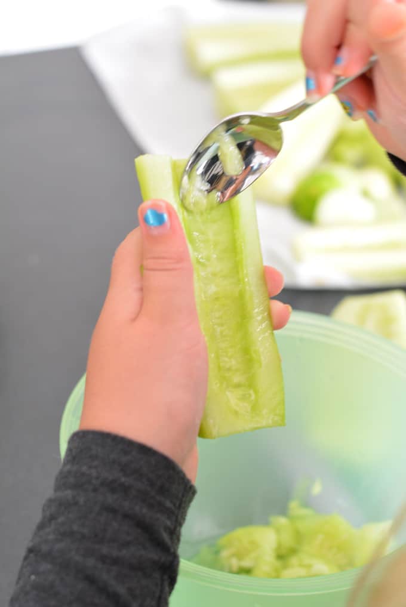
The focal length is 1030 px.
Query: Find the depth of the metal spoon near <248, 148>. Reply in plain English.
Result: Roughly 47.4 centimeters.
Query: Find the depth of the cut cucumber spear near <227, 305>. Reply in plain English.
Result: Roughly 46.5 centimeters.
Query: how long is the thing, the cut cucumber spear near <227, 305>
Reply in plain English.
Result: Roughly 12.4 centimeters at its longest.
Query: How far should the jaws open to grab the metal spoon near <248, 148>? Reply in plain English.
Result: Roughly 3.0 centimeters.
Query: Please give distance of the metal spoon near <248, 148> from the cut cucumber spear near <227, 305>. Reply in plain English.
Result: Best guess: 7.3 centimeters.
